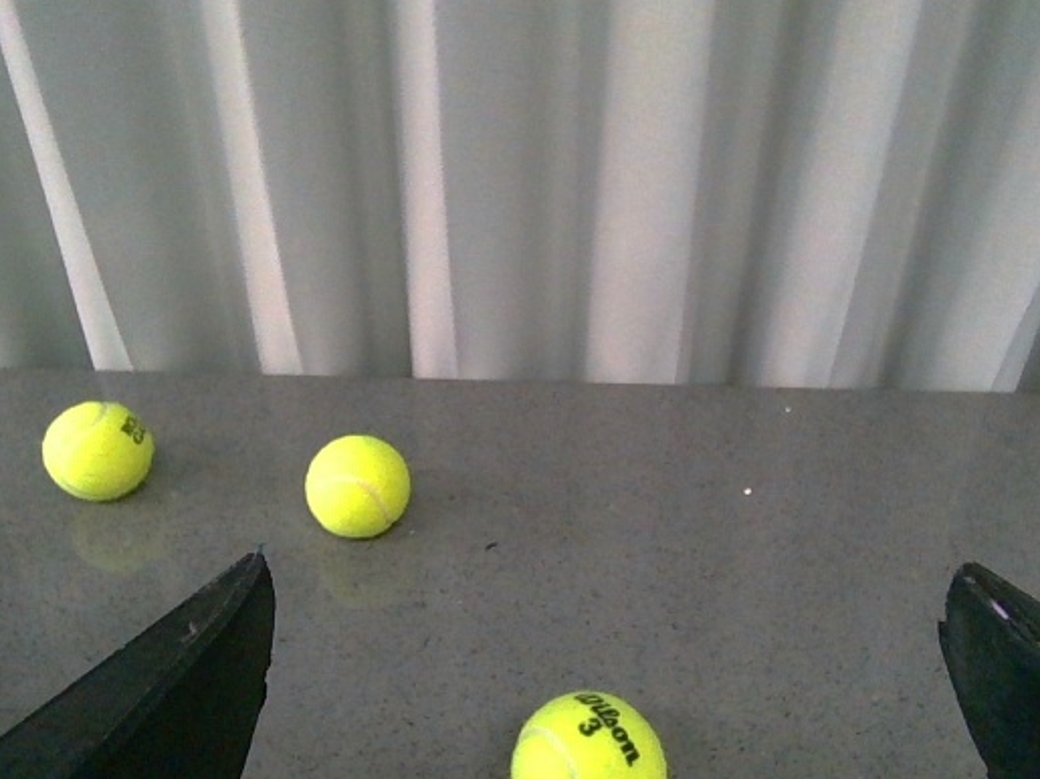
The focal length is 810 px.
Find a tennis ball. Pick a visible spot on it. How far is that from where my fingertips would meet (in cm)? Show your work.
Where the fingertips would meet: at (593, 581), depth ≈ 10.0 cm
Tennis ball: at (588, 773), depth ≈ 32.4 cm
Forward = object depth - fingertip depth = 32.4 - 10.0 = 22.4 cm
Right of the fingertips ≈ 1.6 cm
Down from the fingertips ≈ 12.8 cm
Total distance = sqrt(forward^2 + right^2 + down^2) = sqrt(22.4^2 + 1.6^2 + 12.8^2) = 25.8 cm
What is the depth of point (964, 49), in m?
0.599
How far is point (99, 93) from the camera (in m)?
0.621
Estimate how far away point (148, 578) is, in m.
0.497
